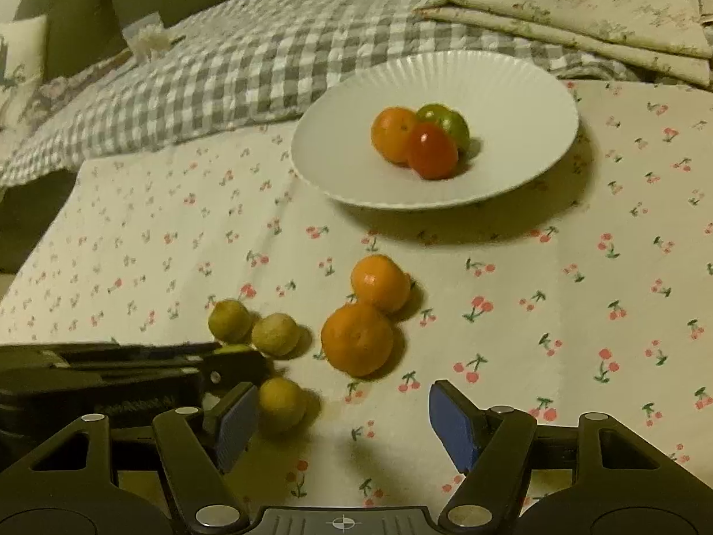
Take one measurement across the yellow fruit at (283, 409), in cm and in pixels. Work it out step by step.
Actual size ≈ 3.0 cm
Edge pixels: (282, 377), (285, 435)
Size in pixels = √((285 - 282)² + (435 - 377)²) = 58 px
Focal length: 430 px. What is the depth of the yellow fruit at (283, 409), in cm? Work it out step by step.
Distance from the camera = focal length · actual size / size in pixels = 430 · 3.0 / 58 = 22.2 cm
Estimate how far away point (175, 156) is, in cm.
46.1
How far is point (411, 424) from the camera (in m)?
0.198
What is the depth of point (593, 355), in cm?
18.8
